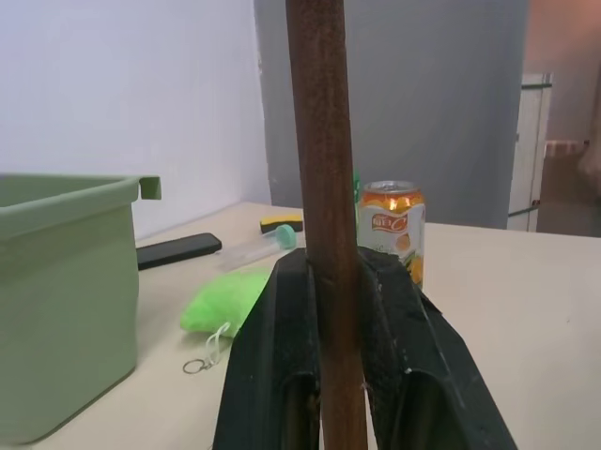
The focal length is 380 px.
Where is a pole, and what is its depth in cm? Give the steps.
Pixel: (315, 21)
Opposite edges: (304, 226), (354, 223)
Size in the image = sqrt((354 - 304)**2 + (226 - 223)**2) = 50 px
True size ~ 1.1 cm
Depth = focal length * true size / size in the image = 380 * 1.1 / 50 = 8.4 cm
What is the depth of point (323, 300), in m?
0.086
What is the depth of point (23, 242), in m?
0.195
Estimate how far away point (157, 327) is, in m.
0.361
